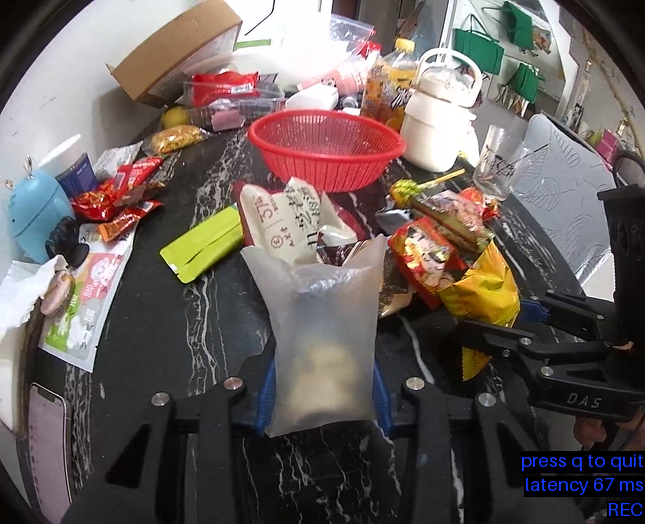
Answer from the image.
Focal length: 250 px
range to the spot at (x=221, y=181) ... 26 cm.
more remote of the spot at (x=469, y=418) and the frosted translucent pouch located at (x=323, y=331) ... The frosted translucent pouch located at (x=323, y=331).
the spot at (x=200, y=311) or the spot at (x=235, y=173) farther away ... The spot at (x=235, y=173).
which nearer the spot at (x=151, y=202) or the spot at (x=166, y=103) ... The spot at (x=151, y=202).
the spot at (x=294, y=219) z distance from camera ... 15 cm.
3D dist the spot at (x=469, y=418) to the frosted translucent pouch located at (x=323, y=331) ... 6 cm.
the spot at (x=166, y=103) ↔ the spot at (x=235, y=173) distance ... 42 cm.
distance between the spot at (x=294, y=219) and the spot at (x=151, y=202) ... 19 cm.
